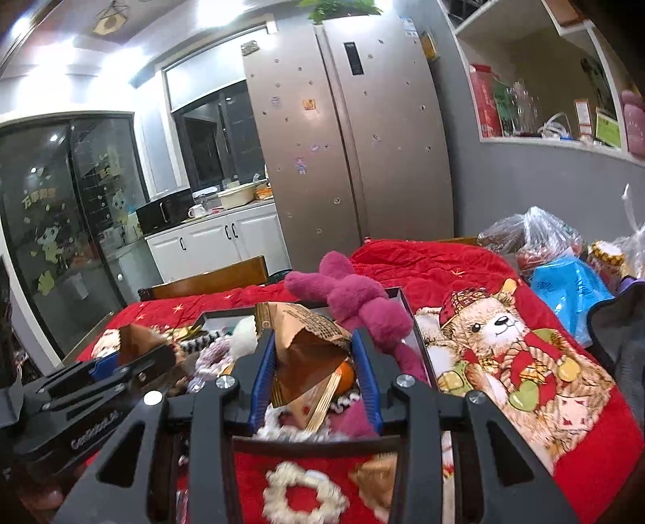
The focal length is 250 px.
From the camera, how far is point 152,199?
196.6 centimetres

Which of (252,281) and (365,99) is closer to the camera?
(252,281)

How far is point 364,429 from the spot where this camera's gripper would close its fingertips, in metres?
0.100

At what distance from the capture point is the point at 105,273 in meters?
1.447

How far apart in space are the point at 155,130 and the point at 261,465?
8.694ft

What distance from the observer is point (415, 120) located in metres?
0.947

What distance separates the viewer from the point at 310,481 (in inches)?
5.61

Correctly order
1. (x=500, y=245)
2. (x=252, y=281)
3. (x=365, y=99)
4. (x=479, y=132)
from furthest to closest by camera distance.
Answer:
(x=365, y=99), (x=479, y=132), (x=252, y=281), (x=500, y=245)

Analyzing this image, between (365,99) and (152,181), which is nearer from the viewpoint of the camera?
(365,99)

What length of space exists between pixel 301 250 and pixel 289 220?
173 mm

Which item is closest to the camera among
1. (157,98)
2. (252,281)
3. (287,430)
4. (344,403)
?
(287,430)

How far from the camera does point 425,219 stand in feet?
3.777

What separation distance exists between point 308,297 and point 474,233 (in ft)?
3.502

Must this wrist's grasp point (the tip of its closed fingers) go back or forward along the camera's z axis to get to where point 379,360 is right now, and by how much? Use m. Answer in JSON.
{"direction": "back", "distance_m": 0.041}

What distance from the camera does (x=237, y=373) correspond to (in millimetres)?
81

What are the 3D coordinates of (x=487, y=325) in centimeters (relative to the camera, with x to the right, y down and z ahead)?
(20.8, 6.7, 24.1)

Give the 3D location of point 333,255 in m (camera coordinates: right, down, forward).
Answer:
(0.025, -0.020, 0.348)

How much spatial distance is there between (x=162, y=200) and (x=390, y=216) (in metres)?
1.694

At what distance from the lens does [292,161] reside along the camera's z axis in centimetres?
110.5

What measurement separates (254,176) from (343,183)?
1.018m

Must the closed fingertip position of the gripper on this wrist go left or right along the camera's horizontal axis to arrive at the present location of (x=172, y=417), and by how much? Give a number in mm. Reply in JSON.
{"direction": "left", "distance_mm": 46}

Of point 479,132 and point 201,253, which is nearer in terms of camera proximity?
point 479,132

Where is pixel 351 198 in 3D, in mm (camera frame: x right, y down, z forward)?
(172, -345, 1160)

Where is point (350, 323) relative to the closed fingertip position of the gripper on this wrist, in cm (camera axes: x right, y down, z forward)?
(3.3, 1.5, 10.6)

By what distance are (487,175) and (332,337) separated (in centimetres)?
105.7

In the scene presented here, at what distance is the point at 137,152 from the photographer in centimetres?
176.3

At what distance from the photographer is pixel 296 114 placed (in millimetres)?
999
